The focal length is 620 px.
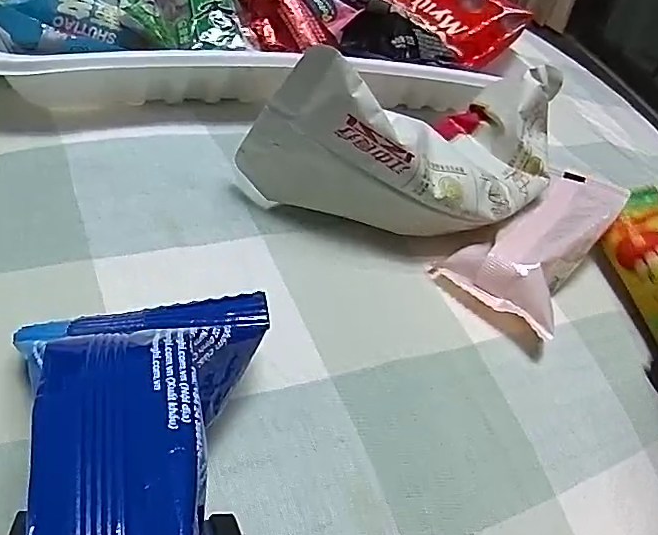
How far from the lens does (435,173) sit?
0.192 metres

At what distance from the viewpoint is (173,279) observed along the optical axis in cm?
16.9

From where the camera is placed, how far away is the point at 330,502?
5.29 inches

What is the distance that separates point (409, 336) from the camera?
18.1cm

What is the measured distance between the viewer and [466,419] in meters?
0.166

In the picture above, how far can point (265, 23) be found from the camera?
27.4 centimetres

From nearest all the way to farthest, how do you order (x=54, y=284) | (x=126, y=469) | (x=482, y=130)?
(x=126, y=469) → (x=54, y=284) → (x=482, y=130)

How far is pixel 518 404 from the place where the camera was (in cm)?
17.6

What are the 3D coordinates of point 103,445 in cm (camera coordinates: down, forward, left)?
(3.0, 9.6, 3.8)

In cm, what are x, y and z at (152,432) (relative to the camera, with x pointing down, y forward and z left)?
(2.8, 10.1, 3.0)

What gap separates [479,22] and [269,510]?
29.0cm

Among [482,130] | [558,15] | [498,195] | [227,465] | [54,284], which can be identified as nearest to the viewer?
[227,465]

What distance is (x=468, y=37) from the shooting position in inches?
12.64

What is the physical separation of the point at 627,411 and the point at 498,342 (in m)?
0.056

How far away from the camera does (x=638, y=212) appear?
0.251m

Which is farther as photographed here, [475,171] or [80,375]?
[475,171]

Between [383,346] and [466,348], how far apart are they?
29 mm

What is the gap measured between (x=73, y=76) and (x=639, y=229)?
233mm

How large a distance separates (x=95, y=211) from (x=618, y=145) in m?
0.331

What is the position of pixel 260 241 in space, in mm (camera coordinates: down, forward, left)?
(-8, 191, 21)

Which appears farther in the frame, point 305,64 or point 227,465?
point 305,64

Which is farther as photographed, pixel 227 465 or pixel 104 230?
pixel 104 230

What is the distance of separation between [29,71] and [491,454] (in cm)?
19.2
